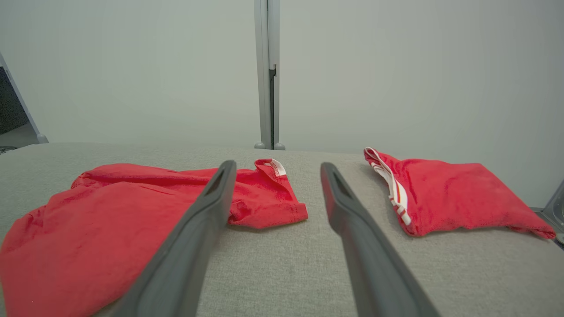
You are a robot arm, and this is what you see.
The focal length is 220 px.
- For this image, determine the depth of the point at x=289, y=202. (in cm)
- 26 cm.
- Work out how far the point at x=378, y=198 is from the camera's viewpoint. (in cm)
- 30 cm.
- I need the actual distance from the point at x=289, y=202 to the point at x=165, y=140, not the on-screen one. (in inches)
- 27 in.
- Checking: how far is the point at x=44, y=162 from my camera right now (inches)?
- 16 in.
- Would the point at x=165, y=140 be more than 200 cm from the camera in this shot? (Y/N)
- N.
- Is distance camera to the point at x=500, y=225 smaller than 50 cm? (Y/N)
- Y.
